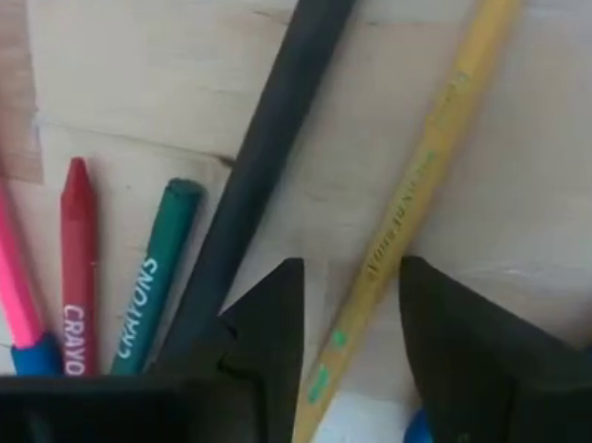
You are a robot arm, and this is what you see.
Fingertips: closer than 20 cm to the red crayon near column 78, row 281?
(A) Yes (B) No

A

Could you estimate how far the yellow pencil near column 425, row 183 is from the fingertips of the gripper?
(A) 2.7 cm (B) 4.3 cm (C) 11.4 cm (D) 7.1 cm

A

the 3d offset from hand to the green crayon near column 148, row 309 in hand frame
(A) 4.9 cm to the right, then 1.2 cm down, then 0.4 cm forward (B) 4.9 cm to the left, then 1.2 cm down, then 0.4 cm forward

B

